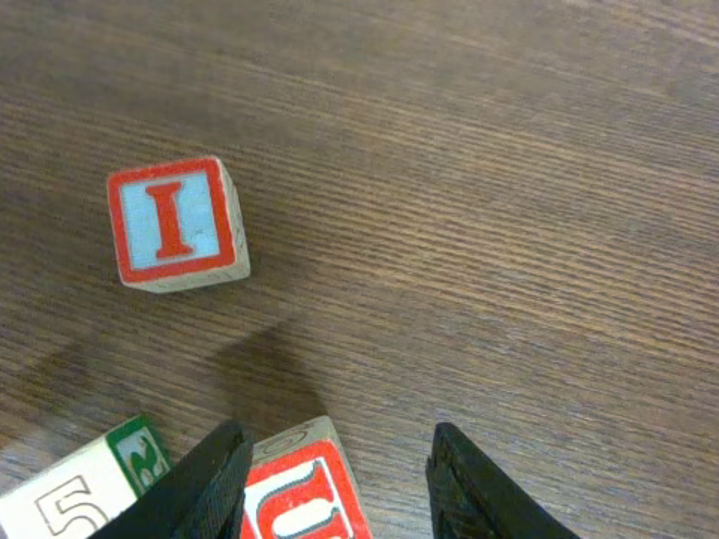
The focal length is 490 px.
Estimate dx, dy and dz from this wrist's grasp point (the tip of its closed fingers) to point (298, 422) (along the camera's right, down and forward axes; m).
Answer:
(-0.014, 0.013, 0.056)

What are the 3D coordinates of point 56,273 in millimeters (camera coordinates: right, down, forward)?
(-96, 1, 149)

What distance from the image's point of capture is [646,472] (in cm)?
16.1

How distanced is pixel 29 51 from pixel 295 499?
0.17m

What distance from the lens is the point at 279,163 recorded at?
160 mm

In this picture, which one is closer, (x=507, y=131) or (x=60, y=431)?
(x=60, y=431)

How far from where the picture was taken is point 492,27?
17.4 cm

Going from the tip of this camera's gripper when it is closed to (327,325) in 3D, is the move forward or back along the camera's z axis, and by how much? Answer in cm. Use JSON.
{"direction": "forward", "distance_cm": 6.1}

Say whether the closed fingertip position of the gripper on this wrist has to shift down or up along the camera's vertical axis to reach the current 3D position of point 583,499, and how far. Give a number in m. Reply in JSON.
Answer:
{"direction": "down", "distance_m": 0.039}

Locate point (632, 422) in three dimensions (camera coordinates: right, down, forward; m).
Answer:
(0.089, 0.050, 0.162)

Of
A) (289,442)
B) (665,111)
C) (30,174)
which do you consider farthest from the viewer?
(665,111)

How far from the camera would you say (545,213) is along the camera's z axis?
168 mm

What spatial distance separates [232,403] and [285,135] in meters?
0.09

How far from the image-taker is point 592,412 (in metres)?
0.16

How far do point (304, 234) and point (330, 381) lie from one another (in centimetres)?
4.8

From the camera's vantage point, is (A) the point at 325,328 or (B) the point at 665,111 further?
(B) the point at 665,111

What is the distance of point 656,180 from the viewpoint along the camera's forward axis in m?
0.17

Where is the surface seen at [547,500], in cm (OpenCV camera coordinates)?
(5.9, 7.3, 15.6)

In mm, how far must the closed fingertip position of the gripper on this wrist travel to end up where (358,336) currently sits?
63

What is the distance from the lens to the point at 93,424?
0.14 metres

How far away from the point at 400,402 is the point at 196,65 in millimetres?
131

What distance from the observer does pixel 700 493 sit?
162mm

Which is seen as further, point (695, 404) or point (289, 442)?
point (695, 404)

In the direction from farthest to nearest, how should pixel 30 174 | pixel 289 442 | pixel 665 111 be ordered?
1. pixel 665 111
2. pixel 30 174
3. pixel 289 442

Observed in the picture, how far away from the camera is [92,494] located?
0.373 ft

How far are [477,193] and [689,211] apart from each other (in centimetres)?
7.6

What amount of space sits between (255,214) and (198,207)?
35 millimetres
